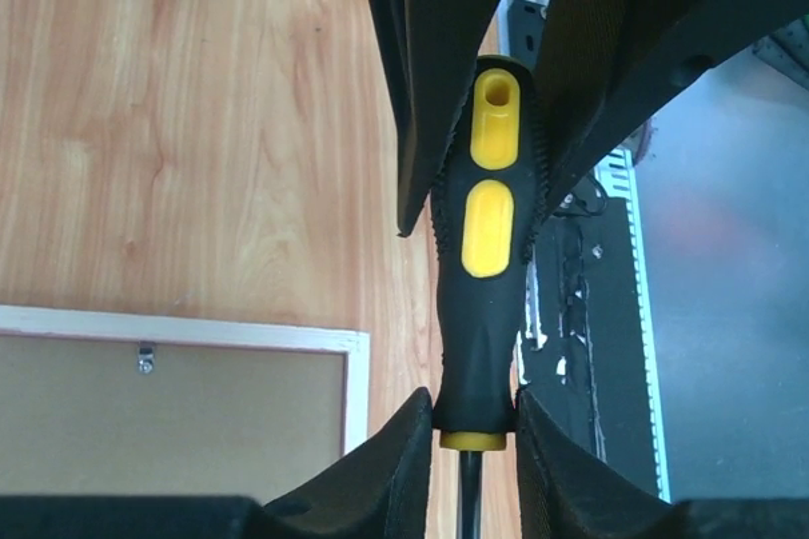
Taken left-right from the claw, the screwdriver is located 0.1 inches right.
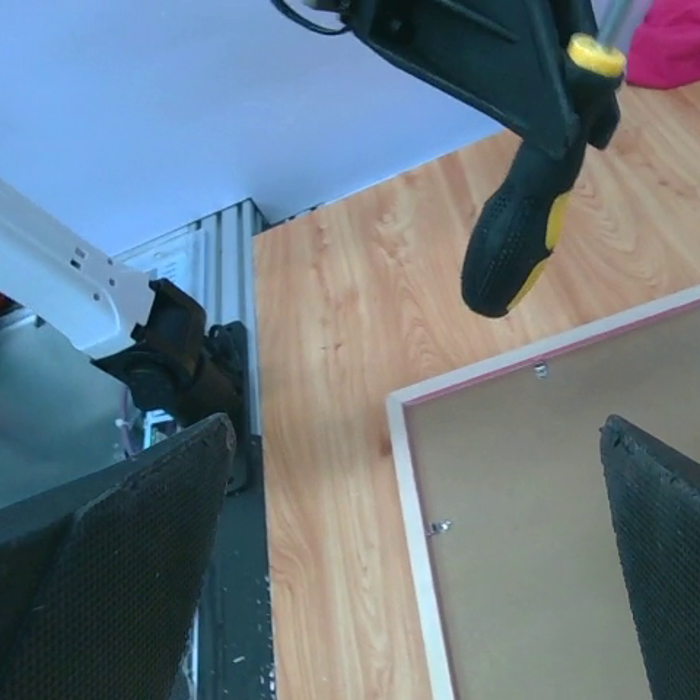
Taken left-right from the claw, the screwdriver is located 1.2 inches right.
